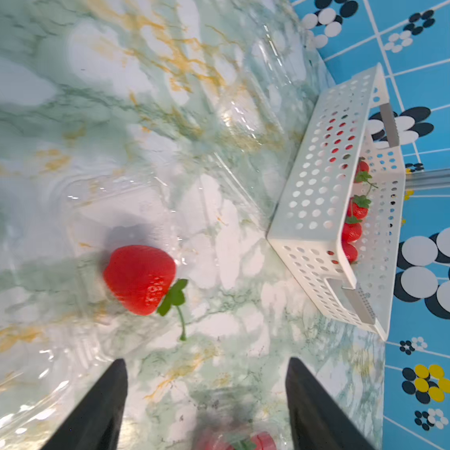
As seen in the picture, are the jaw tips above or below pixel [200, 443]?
above
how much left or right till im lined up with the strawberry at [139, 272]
left by 0.038 meters
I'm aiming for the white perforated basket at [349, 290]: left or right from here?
right
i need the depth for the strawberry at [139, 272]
0.166 meters
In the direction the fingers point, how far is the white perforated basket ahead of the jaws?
0.151 meters
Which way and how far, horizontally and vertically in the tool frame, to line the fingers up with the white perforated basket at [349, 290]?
right by 0.151 meters / down by 0.095 meters
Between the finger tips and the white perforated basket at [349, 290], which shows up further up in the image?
the white perforated basket at [349, 290]
